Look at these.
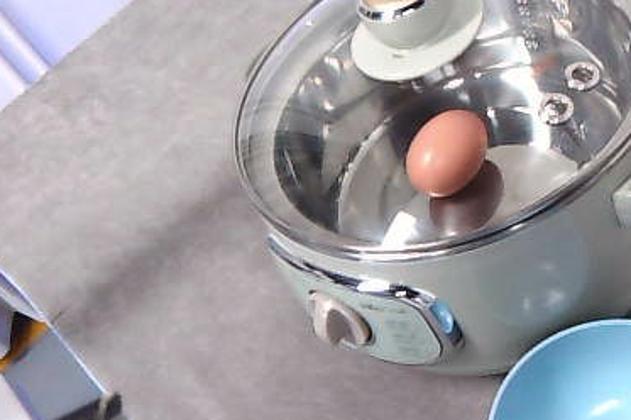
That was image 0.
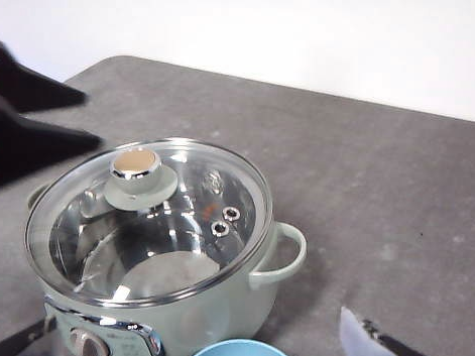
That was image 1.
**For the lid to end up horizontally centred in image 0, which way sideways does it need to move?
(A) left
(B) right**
(A) left

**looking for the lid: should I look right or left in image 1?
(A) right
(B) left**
(B) left

